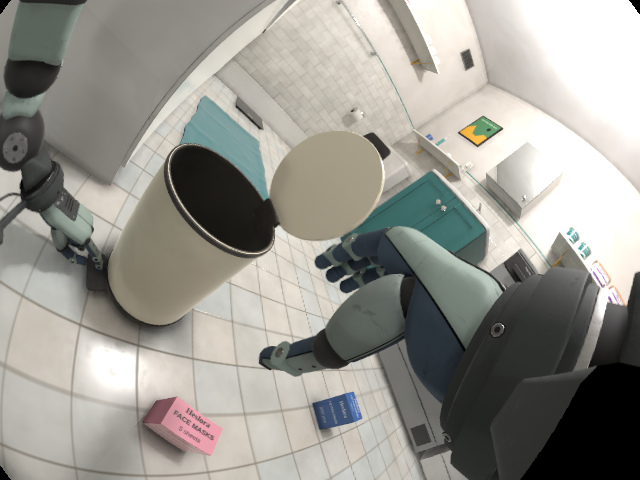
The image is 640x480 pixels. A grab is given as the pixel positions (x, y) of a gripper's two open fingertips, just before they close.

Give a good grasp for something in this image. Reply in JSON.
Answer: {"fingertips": [[337, 394], [345, 426]]}

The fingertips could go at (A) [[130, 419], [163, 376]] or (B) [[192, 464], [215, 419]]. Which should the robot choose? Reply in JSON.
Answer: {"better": "B", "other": "misses"}

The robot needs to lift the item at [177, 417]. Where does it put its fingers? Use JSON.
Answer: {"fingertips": [[184, 459], [187, 397]]}

